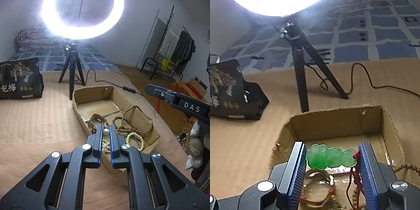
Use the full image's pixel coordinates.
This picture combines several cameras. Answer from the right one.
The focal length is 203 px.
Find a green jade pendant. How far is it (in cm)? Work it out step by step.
Location: (328, 157)
Opposite edges: (330, 146), (330, 168)
Span in pixels = 168 - 146 = 22 px
Actual span ~ 1.3 cm
Distance from the camera = focal length * actual span / span in pixels = 203 * 1.3 / 22 = 12.0 cm
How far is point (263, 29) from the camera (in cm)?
107.8
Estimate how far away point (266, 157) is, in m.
0.351
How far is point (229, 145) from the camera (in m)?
0.387
